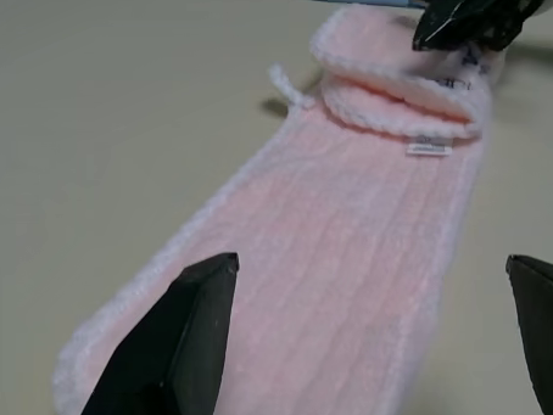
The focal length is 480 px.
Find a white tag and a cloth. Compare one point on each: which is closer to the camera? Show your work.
White tag: at (420, 146), depth ≈ 29.0 cm
Cloth: at (340, 222), depth ≈ 23.6 cm
Comparison: 23.6 < 29.0
Closer: cloth
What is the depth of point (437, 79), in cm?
31.1
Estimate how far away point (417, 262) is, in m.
0.218
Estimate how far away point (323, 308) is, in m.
0.197
